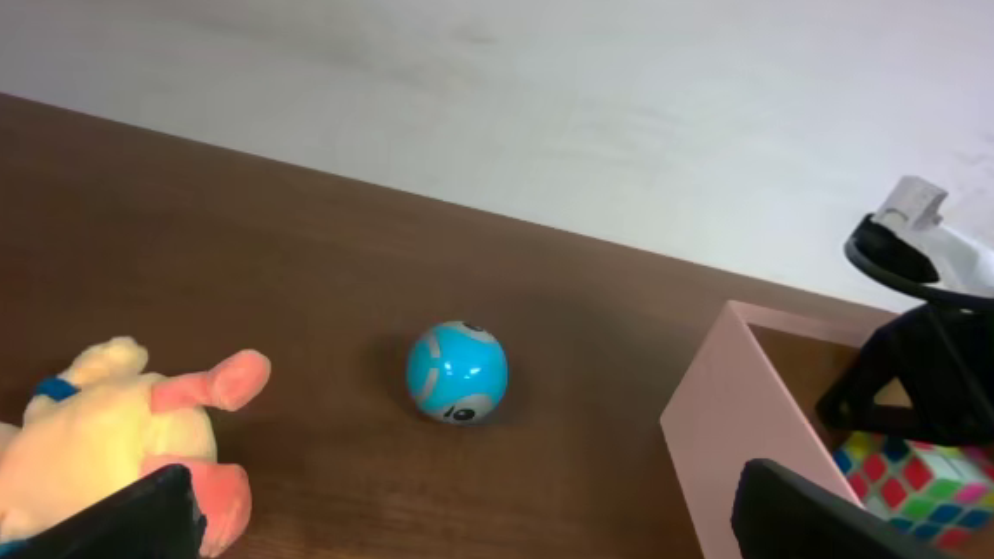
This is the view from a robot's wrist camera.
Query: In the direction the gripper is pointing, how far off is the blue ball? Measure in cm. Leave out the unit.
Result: 18.8
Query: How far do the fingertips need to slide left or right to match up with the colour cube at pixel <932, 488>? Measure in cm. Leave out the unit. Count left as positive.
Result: -25.1
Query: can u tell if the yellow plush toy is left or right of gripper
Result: left
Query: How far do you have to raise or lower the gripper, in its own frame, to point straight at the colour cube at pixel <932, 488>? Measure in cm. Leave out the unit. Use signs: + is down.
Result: 15.8
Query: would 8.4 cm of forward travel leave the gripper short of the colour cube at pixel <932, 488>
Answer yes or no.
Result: yes
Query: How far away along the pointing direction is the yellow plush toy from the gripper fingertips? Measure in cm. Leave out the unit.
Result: 9.2
